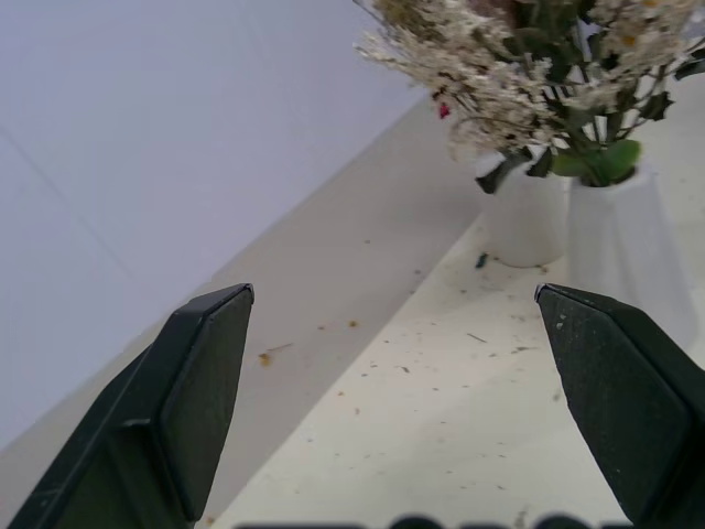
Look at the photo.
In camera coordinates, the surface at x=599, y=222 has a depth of 24.2 centimetres.
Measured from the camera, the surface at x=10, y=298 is 53.4 centimetres away.
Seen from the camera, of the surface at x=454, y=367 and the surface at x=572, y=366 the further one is the surface at x=454, y=367.
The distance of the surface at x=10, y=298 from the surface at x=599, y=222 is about 64.4 centimetres.
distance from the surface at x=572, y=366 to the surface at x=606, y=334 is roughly 1.6 centimetres
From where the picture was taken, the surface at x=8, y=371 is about 54.5 centimetres away.
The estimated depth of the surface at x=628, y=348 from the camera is 7.0 centimetres.
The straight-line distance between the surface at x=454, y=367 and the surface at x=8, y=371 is 55.9 centimetres.
